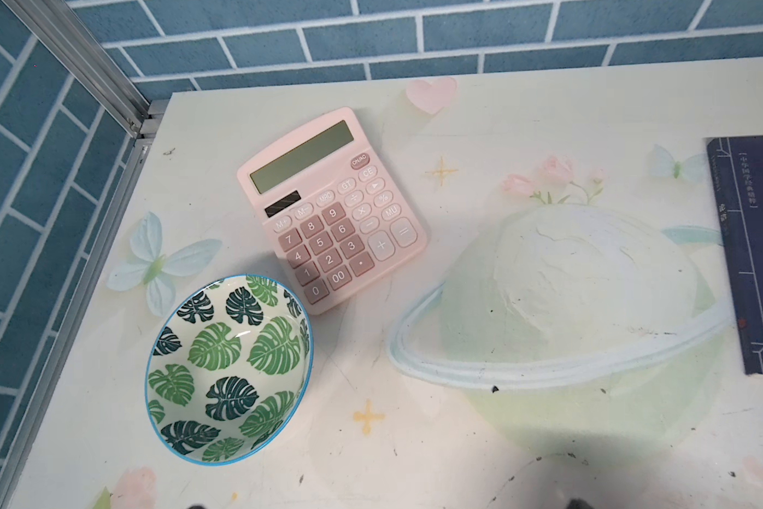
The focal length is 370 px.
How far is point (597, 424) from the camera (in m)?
0.250
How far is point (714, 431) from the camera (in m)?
0.239
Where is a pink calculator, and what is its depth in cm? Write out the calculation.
Pixel: (340, 223)
Edges: (284, 136), (373, 281)
Apparent size = √((373 - 284)² + (281 - 136)²) = 170 px
Real size ≈ 14.7 cm
Depth = focal length × real size / apparent size = 370 × 14.7 / 170 = 32.0 cm
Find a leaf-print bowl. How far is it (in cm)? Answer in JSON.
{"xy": [231, 360], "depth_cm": 29.7}
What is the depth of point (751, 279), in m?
0.261
